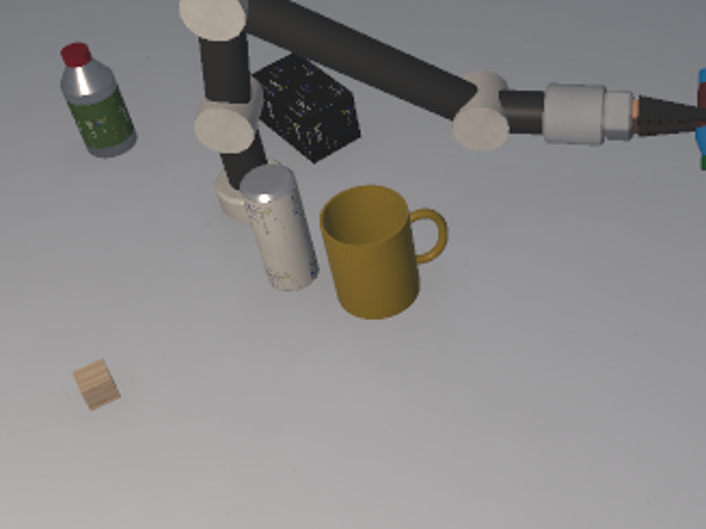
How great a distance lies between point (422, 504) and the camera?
91.8 centimetres

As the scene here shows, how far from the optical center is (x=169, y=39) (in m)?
1.472

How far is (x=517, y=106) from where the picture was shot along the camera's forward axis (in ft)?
3.600

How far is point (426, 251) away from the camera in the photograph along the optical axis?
112.7cm

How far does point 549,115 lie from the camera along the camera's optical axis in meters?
1.080

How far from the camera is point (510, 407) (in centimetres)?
97.1

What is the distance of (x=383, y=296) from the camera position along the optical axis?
104.8 centimetres

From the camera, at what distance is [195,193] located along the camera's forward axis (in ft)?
4.091

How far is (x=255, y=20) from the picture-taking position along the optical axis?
1024 millimetres

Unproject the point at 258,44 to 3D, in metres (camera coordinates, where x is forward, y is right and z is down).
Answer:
(1.438, -0.121, -0.292)
